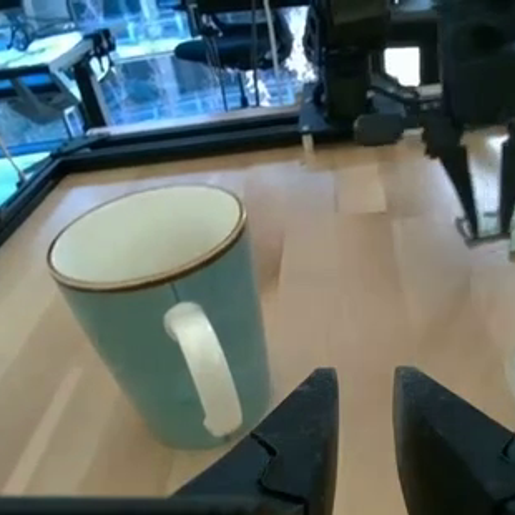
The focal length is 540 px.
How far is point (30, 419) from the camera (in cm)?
33.2
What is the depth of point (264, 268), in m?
0.44
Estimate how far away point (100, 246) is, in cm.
26.0
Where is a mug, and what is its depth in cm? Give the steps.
Position in the image: (150, 256)
Endpoints: (139, 192), (179, 447)
Size in the image = √((179 − 139)² + (447 − 192)²) = 258 px
Real size ≈ 13.9 cm
Depth = focal length × real size / size in the image = 540 × 13.9 / 258 = 29.1 cm
